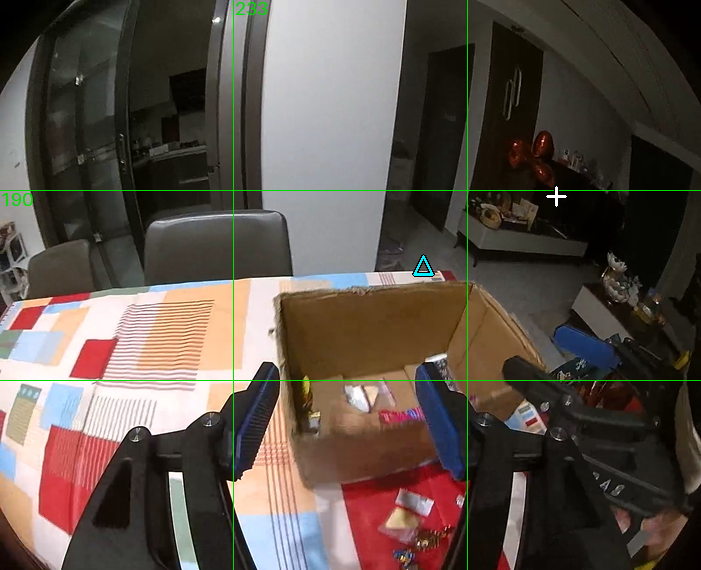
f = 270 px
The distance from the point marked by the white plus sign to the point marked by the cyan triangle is one hundred eighty-one centimetres.
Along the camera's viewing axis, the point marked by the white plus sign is two hundred eight centimetres out.
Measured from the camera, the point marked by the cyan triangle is two hundred ten centimetres away.
